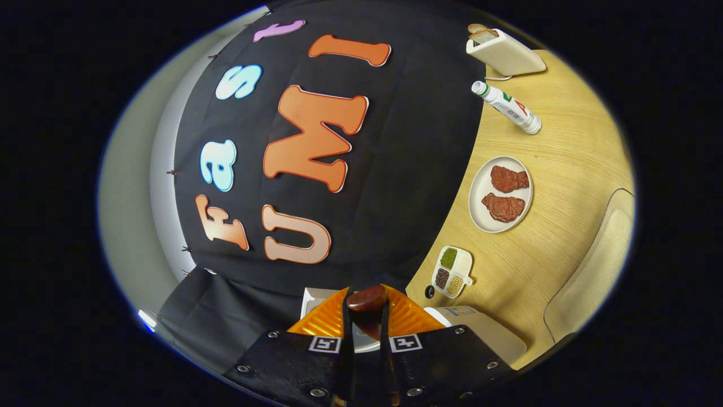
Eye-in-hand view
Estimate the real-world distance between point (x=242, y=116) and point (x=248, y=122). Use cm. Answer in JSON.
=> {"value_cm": 4.5}
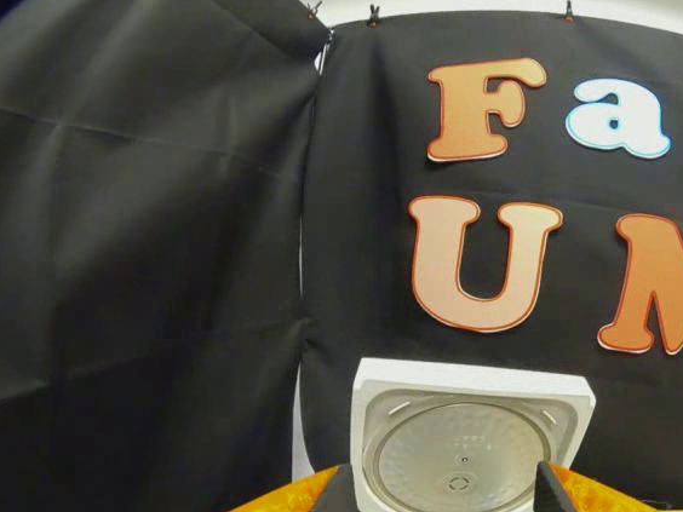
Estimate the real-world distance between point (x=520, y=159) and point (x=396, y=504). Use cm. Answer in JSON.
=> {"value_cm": 70.6}
